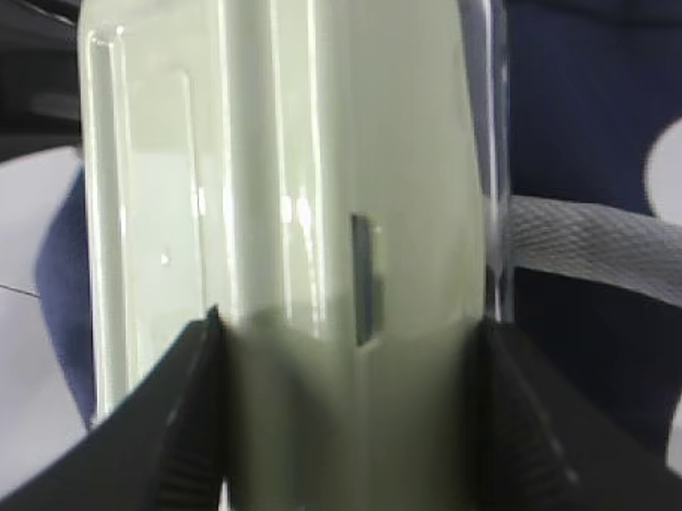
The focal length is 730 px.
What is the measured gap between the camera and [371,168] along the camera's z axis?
99 millimetres

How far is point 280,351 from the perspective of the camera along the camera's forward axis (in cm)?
10.4

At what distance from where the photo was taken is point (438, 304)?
104 millimetres

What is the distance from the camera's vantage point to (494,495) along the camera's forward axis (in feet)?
0.33

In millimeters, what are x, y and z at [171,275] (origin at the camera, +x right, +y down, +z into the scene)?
(-32, 4, 139)

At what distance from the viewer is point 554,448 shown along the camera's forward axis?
3.15 inches

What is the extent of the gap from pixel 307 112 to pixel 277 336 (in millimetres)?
32

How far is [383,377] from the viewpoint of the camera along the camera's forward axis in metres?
0.10

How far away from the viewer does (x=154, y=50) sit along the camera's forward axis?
141mm

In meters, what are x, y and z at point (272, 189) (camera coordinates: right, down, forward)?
(-0.010, -0.010, 0.107)

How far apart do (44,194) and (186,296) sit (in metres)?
1.17

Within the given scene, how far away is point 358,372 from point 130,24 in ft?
0.31

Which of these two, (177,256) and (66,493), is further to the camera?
(177,256)

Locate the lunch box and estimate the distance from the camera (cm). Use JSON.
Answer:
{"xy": [293, 160], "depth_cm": 10.3}

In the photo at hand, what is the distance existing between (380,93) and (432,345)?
36 millimetres

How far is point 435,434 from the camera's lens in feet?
0.34

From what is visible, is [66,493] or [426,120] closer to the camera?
[66,493]

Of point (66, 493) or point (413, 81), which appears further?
point (413, 81)
